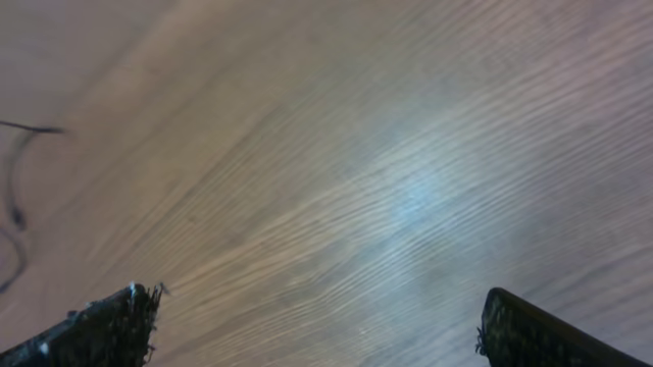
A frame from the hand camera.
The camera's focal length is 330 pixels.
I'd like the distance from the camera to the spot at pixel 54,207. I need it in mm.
537
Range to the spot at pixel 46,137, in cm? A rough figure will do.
57
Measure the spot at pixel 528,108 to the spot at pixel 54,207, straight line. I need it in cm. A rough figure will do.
68
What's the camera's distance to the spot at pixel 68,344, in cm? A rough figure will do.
6
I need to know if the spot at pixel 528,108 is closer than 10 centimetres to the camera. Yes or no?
no
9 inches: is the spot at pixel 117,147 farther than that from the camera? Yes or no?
yes
